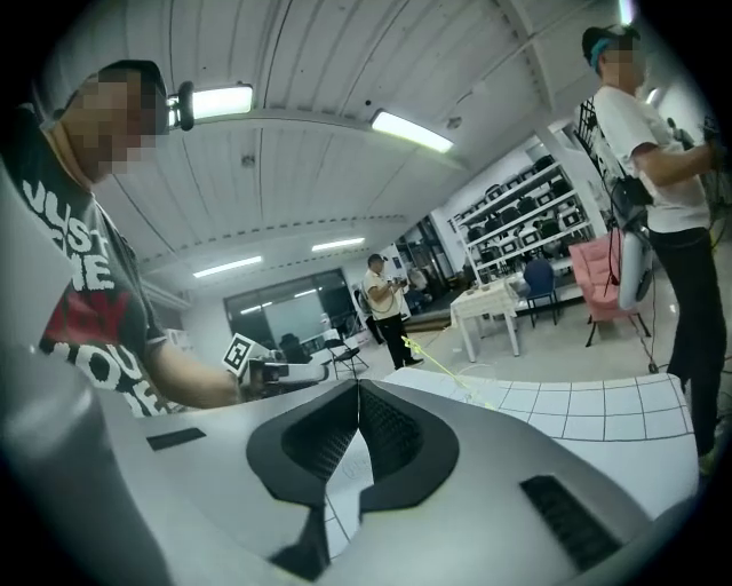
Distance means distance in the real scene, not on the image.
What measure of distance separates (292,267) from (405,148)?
13.170ft

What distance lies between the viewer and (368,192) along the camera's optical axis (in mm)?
2765

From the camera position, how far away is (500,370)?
139.6cm

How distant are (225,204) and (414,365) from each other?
3436 mm

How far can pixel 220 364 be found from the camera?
336.2 cm

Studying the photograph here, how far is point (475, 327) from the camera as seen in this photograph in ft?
9.062

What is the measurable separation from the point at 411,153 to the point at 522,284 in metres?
2.880

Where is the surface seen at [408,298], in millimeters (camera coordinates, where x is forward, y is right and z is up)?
(5629, 1509, -172)

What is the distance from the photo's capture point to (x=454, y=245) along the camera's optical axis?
238.68 inches

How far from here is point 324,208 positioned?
2780mm

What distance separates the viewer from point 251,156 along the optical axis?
1317 millimetres

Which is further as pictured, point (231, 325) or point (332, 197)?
point (231, 325)

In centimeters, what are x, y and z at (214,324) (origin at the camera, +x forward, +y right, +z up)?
(353.5, -373.8, -79.1)

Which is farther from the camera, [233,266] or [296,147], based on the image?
[233,266]

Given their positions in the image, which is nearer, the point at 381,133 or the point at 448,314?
the point at 381,133

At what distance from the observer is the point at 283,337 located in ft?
12.925

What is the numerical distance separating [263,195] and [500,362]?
11.403 ft
